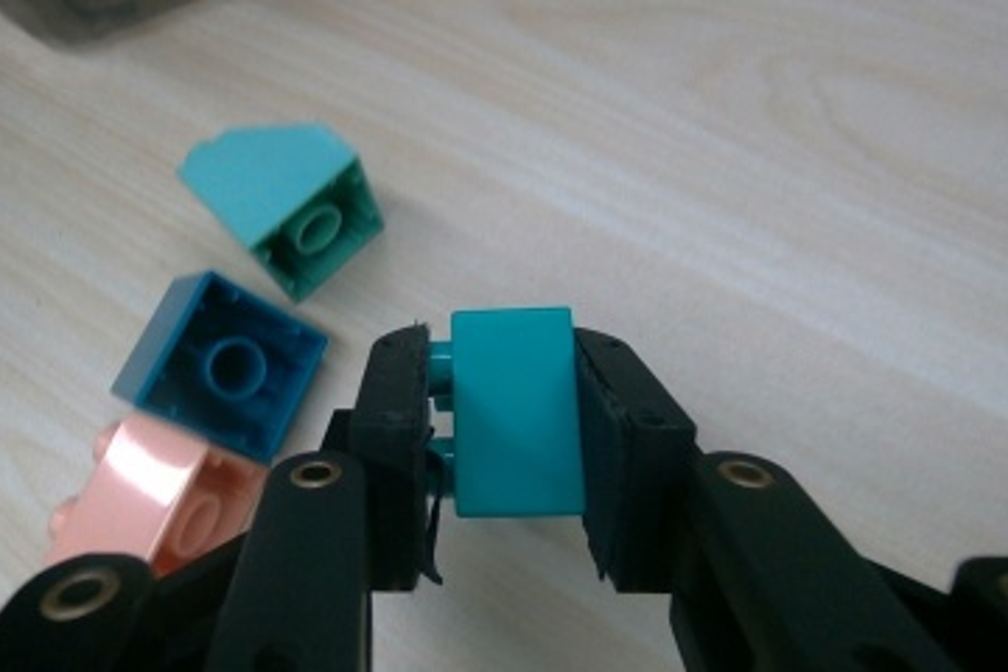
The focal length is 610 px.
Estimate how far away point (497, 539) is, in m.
0.133
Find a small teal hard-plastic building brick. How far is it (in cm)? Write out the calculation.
Location: (273, 175)
Edges: (236, 130), (350, 256)
Size in pixels = √((350 − 236)² + (256 − 130)²) = 170 px
Real size ≈ 4.0 cm
Depth = focal length × real size / size in pixels = 610 × 4.0 / 170 = 14.4 cm
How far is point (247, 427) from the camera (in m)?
0.136
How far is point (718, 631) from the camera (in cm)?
6.4
